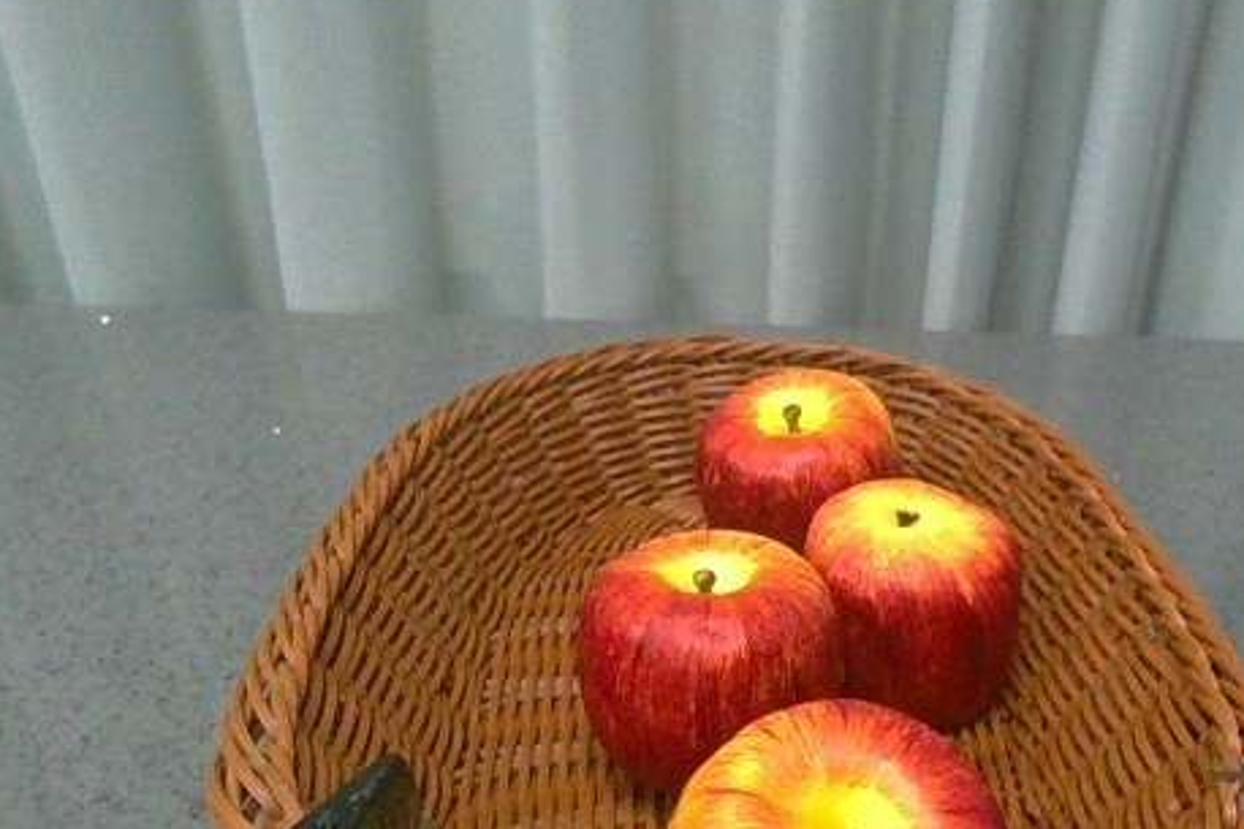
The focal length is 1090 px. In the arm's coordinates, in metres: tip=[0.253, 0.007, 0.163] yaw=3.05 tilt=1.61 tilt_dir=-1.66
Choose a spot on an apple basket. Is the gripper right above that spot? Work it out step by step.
Apple basket: at (1166, 664)
Where the gripper would land: below the image
Offset right in the image ~ 0.098 m
Offset up in the image ~ 0.150 m
Image right, in the arm's axes = (cos(yaw), sin(yaw)) = (cos(3.05), sin(3.05)) = (-0.996, 0.091)
Image up, in the arm's axes = (-sin(yaw), cos(yaw)) = (-0.091, -0.996)
Move = offset right * image right + offset up * image up = 0.098 * (-0.996, 0.091) + 0.150 * (-0.091, -0.996) = (-0.111, -0.140) m
New position = tip + move = (0.253, 0.007) + (-0.111, -0.140) = (0.142, -0.133) m
Distance to move = sqrt((-0.111)**2 + (-0.140)**2) = 0.179 m
Lined up (within 0.02 m)? 0.179 >= 0.02, so no
